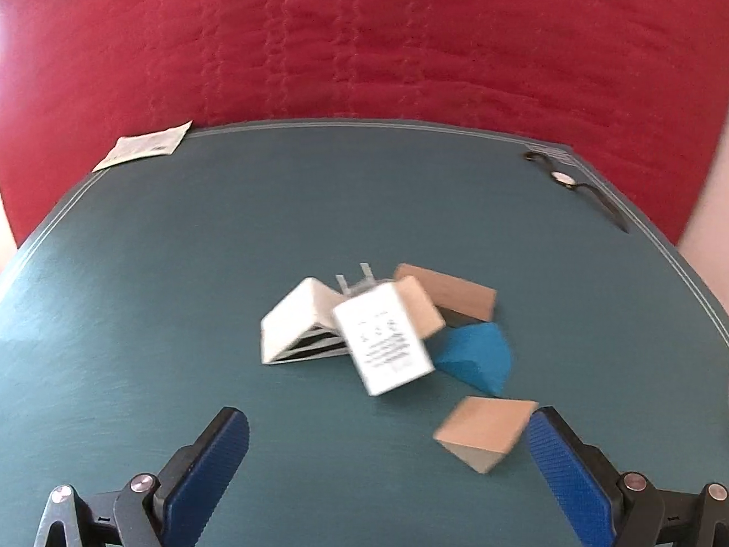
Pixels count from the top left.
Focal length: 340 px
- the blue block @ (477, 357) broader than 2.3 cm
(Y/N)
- Y
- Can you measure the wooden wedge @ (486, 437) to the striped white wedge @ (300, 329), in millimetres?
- 94 mm
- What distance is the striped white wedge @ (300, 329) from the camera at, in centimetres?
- 15.3 cm
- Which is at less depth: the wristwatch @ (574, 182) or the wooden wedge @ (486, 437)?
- the wooden wedge
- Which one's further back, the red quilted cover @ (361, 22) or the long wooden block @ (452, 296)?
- the red quilted cover
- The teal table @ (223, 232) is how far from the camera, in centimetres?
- 23.6 cm
